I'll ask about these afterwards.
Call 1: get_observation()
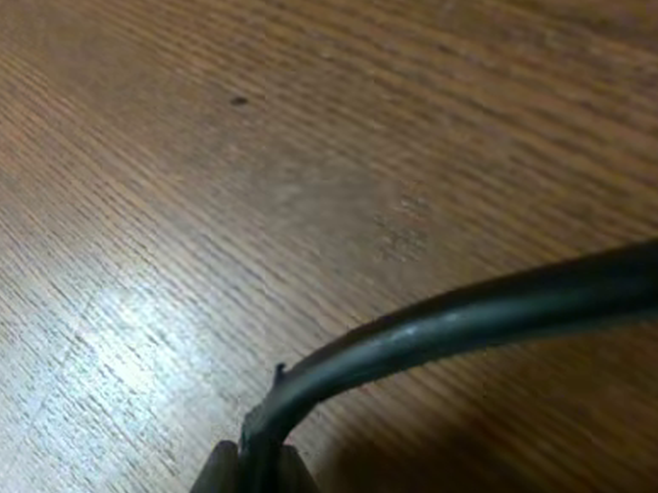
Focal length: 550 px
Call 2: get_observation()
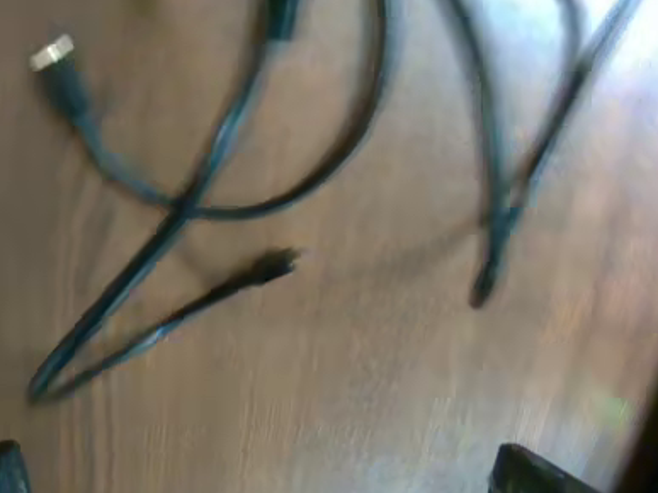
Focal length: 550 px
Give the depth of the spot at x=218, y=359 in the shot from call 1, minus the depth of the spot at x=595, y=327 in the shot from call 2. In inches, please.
-7.9

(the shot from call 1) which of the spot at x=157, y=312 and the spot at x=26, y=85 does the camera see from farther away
spot at x=26, y=85

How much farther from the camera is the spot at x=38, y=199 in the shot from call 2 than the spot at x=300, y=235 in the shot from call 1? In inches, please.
4.9

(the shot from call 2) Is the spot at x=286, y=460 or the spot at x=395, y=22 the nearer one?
spot at x=395, y=22

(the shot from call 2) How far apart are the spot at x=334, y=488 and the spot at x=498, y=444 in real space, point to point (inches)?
3.9

